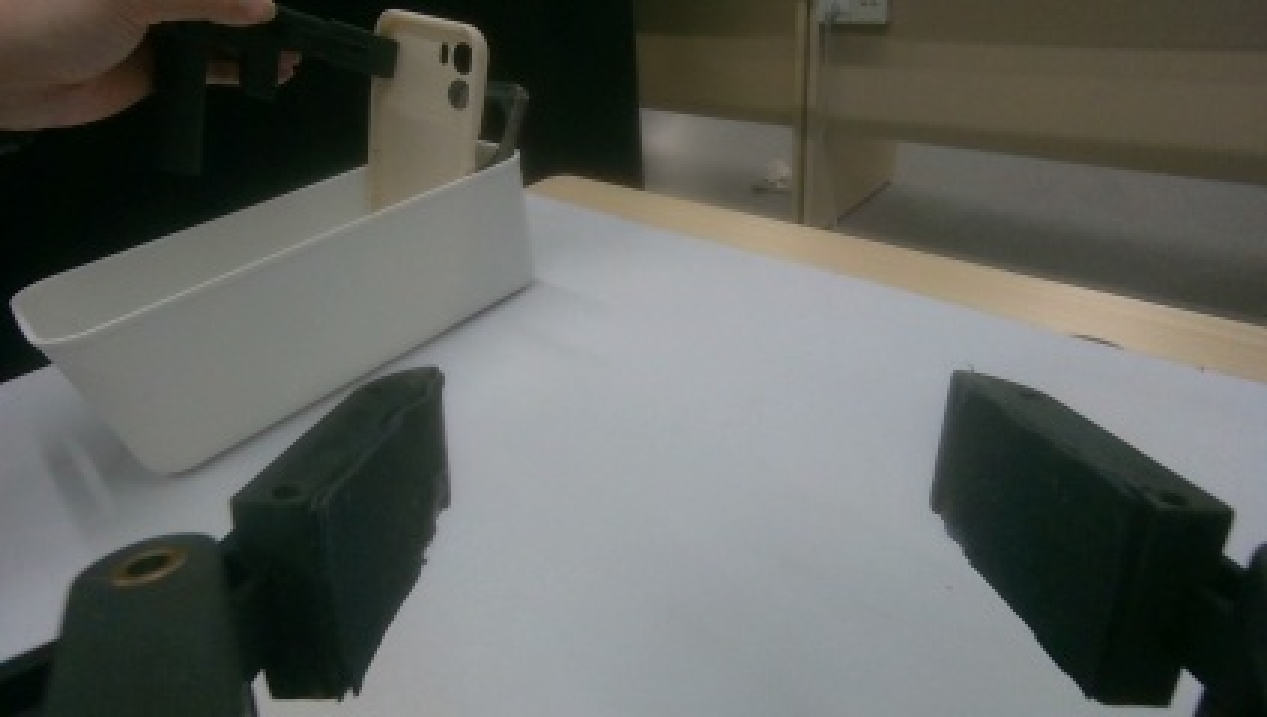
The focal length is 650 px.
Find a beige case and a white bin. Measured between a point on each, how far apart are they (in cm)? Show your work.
Beige case: pixel (425, 103), depth ≈ 42.1 cm
White bin: pixel (216, 324), depth ≈ 32.3 cm
Gap across the image ≈ 16.6 cm
Depth gap = 42.1 - 32.3 = 9.8 cm
Straight-line distance = √(gap across the image² + depth gap²) = √(16.6² + 9.8²) = 19.3 cm
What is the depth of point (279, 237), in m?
0.418
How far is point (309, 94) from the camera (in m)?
0.918
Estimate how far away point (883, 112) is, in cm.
163.2
